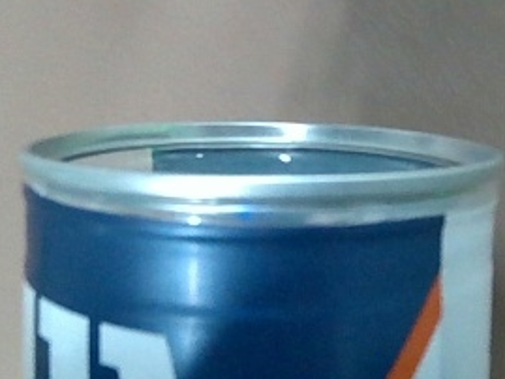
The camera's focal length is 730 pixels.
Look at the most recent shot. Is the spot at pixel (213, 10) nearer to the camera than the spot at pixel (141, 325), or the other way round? spot at pixel (141, 325)
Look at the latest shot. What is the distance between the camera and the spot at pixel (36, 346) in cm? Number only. 10.3
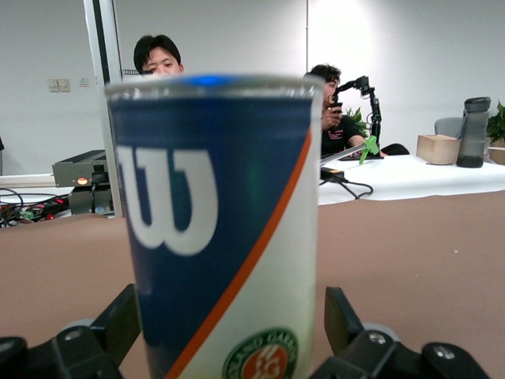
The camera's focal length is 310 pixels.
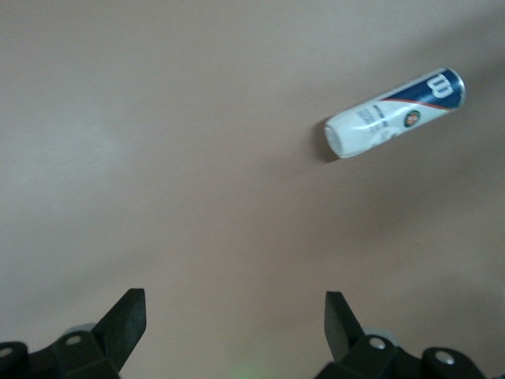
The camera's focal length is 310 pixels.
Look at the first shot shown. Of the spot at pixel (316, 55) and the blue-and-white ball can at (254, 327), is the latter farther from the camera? No
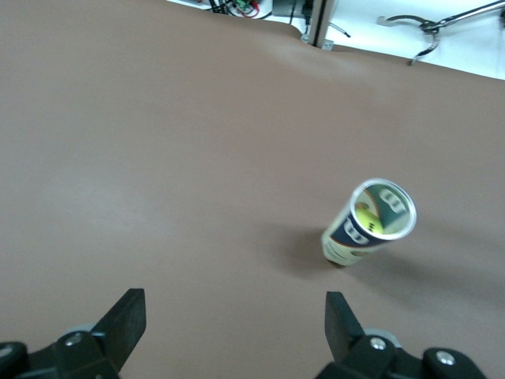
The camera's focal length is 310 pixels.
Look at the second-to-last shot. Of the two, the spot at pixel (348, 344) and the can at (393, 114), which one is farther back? can at (393, 114)
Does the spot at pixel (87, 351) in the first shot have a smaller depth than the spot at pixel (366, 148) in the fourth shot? Yes
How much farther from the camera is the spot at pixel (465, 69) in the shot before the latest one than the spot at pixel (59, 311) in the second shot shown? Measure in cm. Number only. 22.4
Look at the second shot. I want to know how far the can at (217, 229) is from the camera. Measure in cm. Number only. 8.8
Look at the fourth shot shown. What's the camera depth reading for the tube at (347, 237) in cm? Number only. 40.8
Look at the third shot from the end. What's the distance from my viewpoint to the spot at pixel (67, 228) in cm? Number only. 54.4
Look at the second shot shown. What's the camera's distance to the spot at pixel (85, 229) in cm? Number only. 53.1
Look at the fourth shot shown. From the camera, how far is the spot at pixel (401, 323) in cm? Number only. 50.7
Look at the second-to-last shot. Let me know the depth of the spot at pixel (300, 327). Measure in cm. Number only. 63.4
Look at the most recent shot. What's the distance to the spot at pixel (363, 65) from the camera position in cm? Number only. 71.5
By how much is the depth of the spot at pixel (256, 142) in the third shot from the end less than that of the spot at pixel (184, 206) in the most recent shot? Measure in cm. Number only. 50.2
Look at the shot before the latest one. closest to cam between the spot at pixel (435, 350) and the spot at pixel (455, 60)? spot at pixel (435, 350)
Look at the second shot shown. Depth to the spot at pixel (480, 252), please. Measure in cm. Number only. 43.0
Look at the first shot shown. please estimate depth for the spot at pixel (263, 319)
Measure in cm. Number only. 8.6
